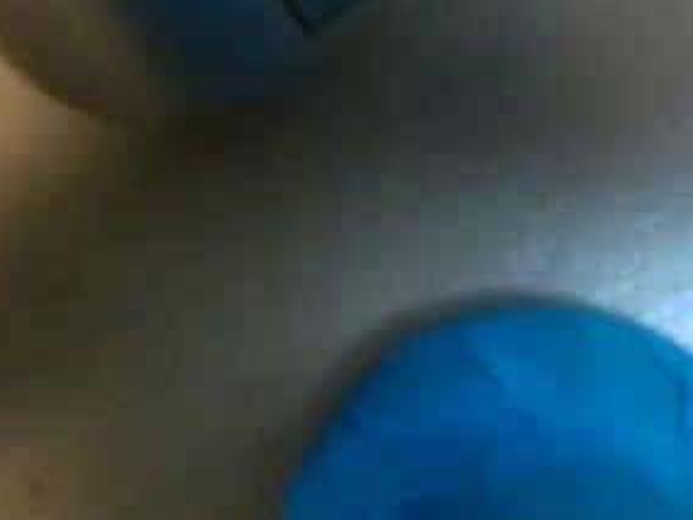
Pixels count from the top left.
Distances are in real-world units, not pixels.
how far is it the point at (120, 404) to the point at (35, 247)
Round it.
2 cm

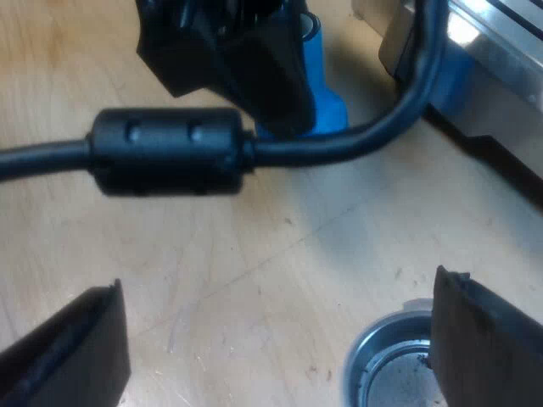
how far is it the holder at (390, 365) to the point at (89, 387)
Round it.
15 cm

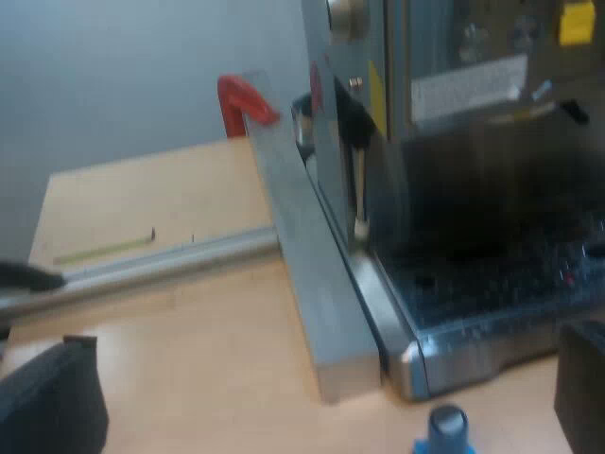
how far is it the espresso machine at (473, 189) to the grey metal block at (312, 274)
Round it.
16 cm

